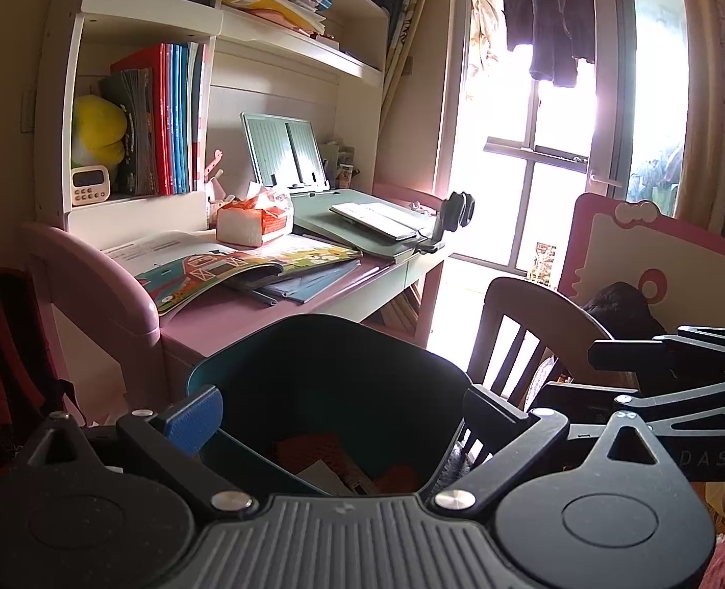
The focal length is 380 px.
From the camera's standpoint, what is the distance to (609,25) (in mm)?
913

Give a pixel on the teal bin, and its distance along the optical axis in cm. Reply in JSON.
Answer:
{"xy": [327, 381], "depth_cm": 45.3}

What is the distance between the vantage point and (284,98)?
104.7 centimetres

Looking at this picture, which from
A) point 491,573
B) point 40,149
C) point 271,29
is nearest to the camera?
point 491,573

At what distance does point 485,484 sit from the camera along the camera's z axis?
0.215 ft

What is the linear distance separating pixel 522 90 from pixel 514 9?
0.94 m

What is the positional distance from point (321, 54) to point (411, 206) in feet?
1.87

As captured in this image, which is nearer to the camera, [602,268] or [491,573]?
[491,573]

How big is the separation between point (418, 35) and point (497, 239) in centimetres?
187.6

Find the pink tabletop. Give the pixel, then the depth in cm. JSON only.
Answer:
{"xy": [225, 320], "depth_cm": 39.7}

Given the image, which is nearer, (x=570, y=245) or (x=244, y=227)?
(x=244, y=227)

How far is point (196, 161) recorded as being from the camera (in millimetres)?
633

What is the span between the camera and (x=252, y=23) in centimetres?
64.7

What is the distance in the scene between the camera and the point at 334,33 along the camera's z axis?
1153 mm

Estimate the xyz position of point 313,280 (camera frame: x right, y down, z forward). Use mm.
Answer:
(-67, -19, 525)

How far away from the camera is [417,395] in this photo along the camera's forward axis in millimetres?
407

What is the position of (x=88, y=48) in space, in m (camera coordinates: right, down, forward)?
(-0.514, -0.474, 0.469)

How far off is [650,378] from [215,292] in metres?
0.45

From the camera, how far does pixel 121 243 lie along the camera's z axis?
1.778 ft
